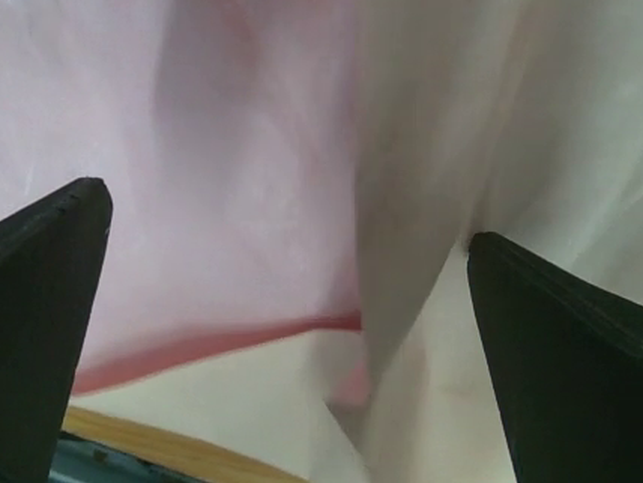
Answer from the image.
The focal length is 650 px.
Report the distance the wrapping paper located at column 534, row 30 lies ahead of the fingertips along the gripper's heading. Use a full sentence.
In the gripper's forward direction, the gap from the tips to the wrapping paper located at column 534, row 30 measures 3.0 cm.
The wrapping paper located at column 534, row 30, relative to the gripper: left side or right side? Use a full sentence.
Aligning the TCP with the wrapping paper located at column 534, row 30 requires a shift to the right.
